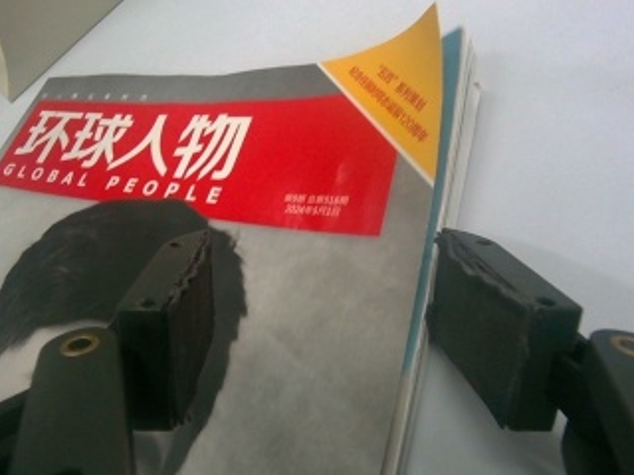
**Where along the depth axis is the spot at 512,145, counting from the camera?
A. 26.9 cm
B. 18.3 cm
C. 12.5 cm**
C

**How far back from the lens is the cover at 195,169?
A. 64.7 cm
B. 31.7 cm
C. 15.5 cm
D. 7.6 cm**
C

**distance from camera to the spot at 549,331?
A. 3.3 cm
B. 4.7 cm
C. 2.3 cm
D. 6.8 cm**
D

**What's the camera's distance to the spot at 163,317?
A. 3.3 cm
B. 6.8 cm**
B

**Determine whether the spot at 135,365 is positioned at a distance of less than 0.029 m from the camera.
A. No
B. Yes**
A

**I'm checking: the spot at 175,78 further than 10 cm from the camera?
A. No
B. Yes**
B

